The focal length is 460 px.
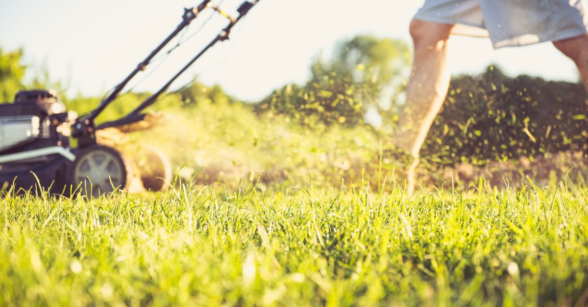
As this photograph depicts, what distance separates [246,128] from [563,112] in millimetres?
3208

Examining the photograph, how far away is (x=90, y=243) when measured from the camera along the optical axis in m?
1.23

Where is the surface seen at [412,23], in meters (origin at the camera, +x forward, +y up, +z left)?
(2.62, 0.74, -0.67)

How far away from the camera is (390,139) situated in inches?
118

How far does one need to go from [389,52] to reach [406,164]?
1804 centimetres

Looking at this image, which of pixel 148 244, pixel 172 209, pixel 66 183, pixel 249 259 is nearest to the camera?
pixel 249 259

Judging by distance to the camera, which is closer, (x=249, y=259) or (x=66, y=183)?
(x=249, y=259)

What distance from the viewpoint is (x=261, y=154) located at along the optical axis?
12.5 feet

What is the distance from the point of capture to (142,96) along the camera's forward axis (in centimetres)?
1066

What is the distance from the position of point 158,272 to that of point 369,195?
0.78m

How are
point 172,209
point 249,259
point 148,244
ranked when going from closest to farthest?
point 249,259 < point 148,244 < point 172,209

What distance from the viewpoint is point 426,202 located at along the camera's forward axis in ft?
5.60

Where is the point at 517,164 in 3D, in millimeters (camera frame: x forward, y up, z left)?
(3887, -96, -1873)

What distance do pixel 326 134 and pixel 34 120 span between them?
7.18 feet

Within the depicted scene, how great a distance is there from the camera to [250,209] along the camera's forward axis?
4.97 ft

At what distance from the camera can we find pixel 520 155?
4316 millimetres

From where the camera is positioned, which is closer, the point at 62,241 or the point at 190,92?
the point at 62,241

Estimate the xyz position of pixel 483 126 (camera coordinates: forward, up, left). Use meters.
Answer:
(4.01, 0.24, -1.64)

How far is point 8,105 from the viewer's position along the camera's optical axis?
3.56m

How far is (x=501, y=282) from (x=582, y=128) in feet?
12.9

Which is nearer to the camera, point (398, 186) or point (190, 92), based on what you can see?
point (398, 186)

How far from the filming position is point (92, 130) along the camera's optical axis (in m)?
3.21

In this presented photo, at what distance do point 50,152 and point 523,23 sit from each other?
3.14m
